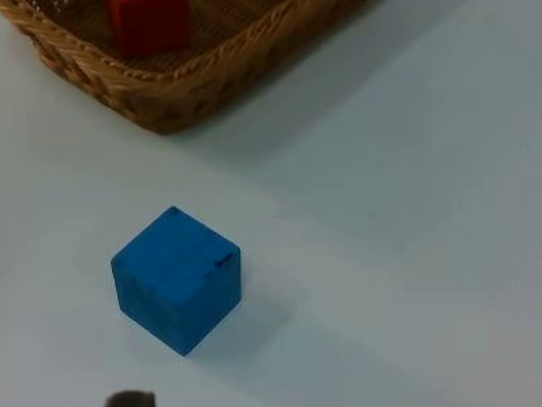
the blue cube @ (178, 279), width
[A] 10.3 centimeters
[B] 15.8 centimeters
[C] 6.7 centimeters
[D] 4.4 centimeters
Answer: [C] 6.7 centimeters
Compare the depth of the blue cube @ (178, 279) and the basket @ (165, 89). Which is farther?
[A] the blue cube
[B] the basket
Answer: [B] the basket
